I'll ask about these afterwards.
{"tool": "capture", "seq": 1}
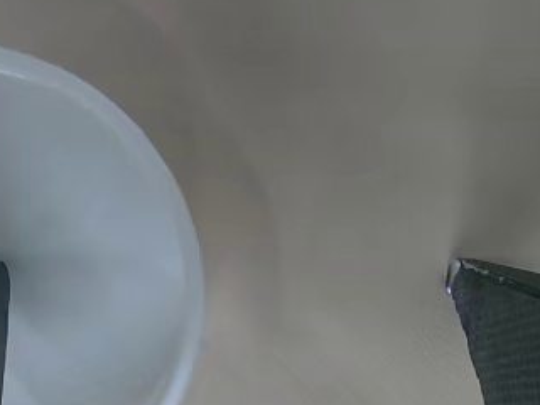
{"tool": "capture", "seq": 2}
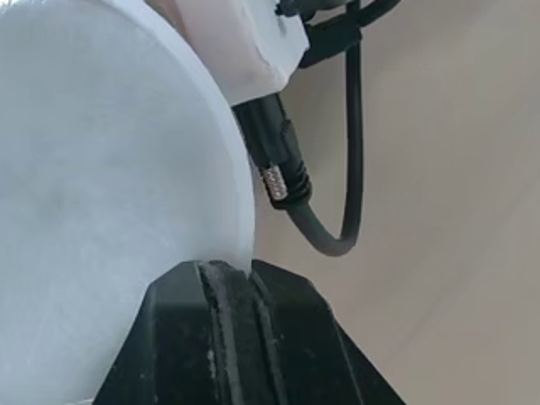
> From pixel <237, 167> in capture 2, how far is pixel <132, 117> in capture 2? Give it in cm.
approximately 1.8 cm
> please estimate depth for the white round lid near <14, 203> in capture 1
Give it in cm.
approximately 9.2 cm
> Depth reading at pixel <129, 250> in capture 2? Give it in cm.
approximately 10.5 cm
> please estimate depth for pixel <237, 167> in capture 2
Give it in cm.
approximately 10.0 cm
